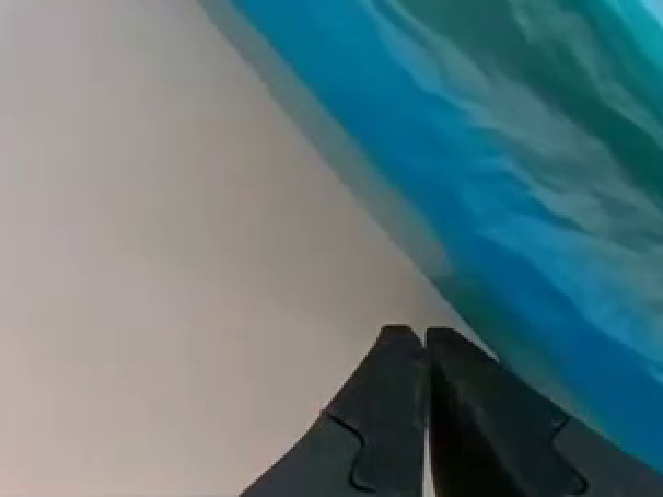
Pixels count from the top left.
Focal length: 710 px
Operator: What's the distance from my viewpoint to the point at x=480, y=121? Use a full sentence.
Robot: The point at x=480, y=121 sits 103 millimetres from the camera.
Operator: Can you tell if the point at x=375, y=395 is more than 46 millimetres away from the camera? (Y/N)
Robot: Y.
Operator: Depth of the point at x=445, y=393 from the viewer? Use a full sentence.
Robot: The depth of the point at x=445, y=393 is 85 millimetres.
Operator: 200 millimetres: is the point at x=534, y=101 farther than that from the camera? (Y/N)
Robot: N.
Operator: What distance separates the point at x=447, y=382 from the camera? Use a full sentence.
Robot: The point at x=447, y=382 has a depth from the camera of 85 millimetres.
